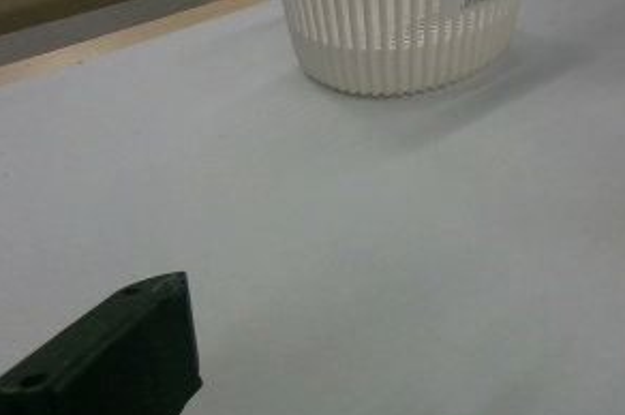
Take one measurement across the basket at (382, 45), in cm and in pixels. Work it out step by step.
Physical size ≈ 13.4 cm
Edges: (294, 47), (506, 47)
Size in the image = 506 − 294 = 212 px
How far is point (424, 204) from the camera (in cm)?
22.2
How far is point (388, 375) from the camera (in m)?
0.165
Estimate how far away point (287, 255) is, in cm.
20.5
